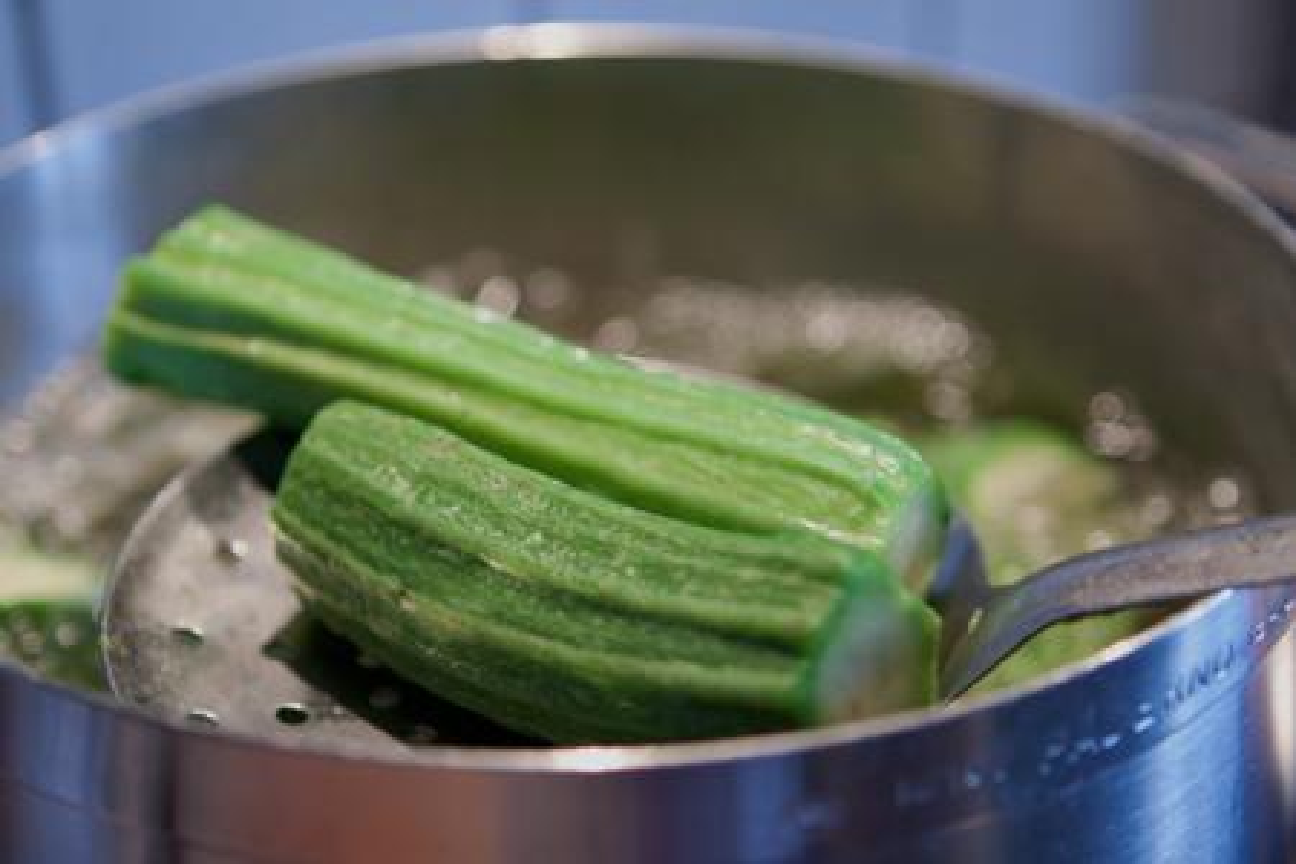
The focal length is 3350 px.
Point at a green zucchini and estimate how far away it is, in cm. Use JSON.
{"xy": [508, 393], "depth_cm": 51.3}
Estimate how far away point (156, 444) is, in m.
0.585
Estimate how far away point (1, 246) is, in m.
0.572
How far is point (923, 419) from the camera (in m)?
0.596
